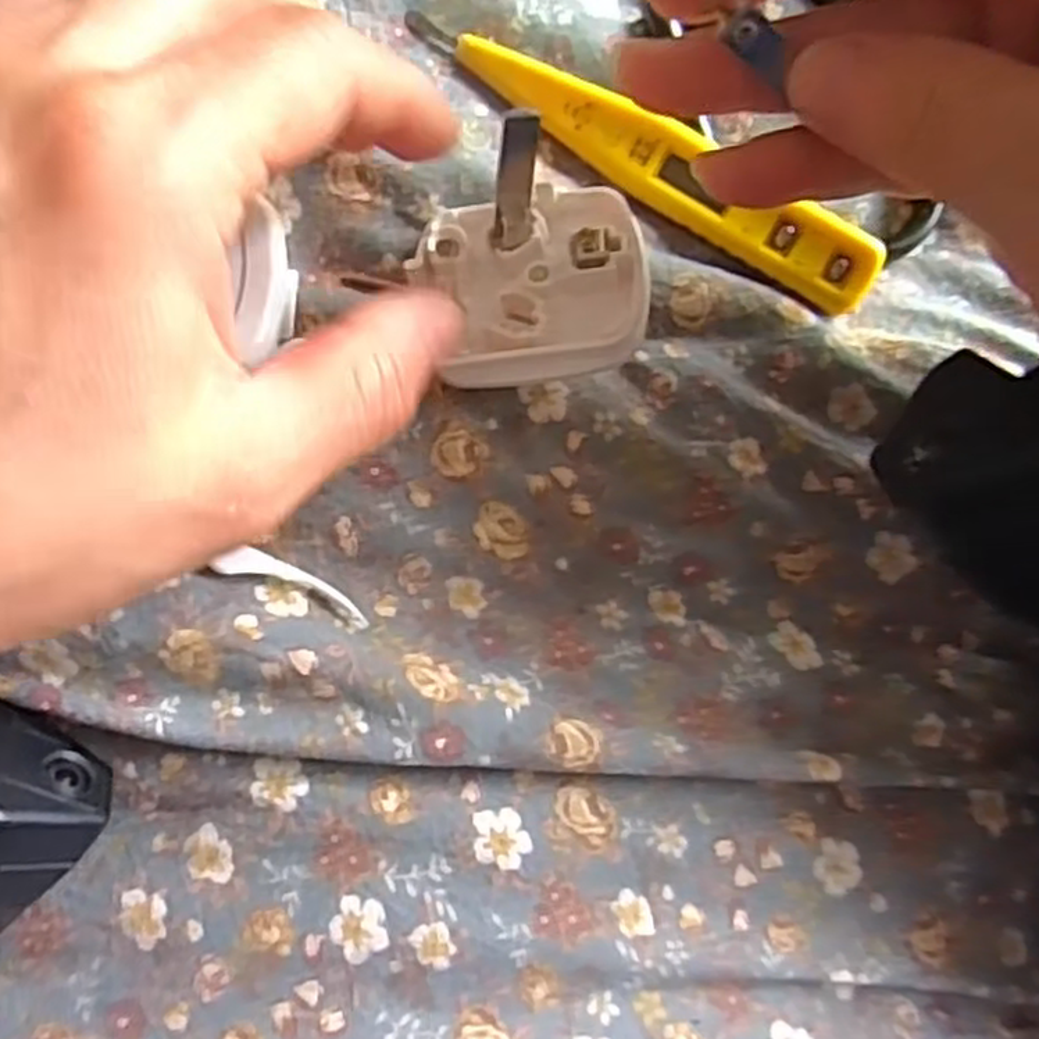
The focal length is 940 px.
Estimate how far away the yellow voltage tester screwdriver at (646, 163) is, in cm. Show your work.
Opposite edges: (408, 12), (872, 289)
True size parallel to the image plane ≈ 13.0 cm
Size in the image = sqrt((872 - 408)^2 + (289 - 12)^2) = 540 px
Distance from the camera = focal length * true size / size in the image = 940 * 13.0 / 540 = 22.6 cm
